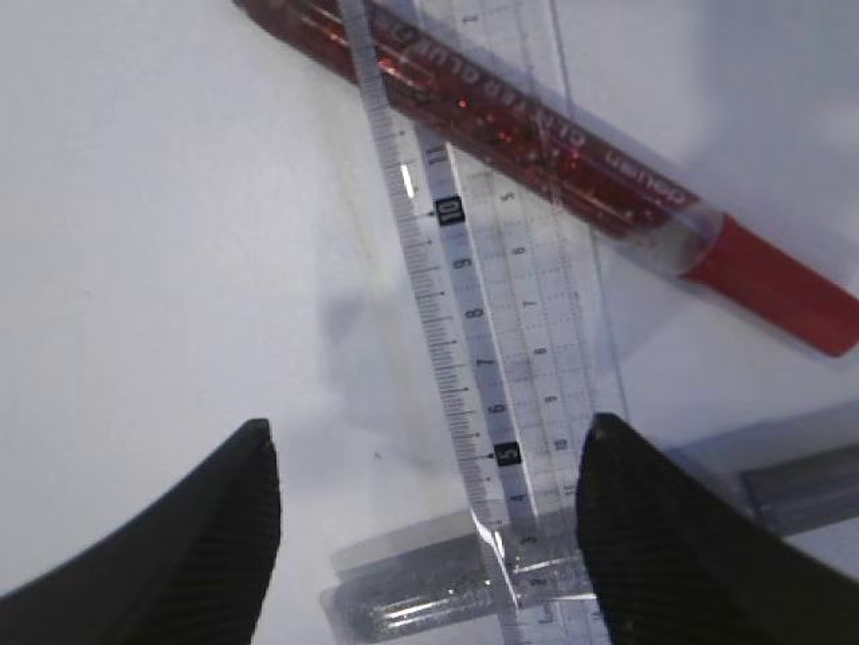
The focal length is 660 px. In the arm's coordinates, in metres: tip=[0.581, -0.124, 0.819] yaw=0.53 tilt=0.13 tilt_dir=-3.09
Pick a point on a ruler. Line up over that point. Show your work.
Ruler: at (490, 337)
Going straight down, the gripper lands at: (431, 403)
Error right in the picture ≈ 0.011 m
Error up in the picture ≈ 0.015 m
Picture right, in the arm's axes = (cos(yaw), sin(yaw)) = (cos(0.53), sin(0.53)) = (0.863, 0.506)
Picture up, in the arm's axes = (-sin(yaw), cos(yaw)) = (-0.506, 0.863)
Move = error right × picture right + error up × picture up = 0.011 × (0.863, 0.506) + 0.015 × (-0.506, 0.863) = (0.002, 0.019) m
New position = tip + move = (0.581, -0.124) + (0.002, 0.019) = (0.583, -0.105) m
Distance to move = √(0.002² + 0.019²) = 0.019 m
Already lined up (within 0.02 m)? 0.019 < 0.02, so yes
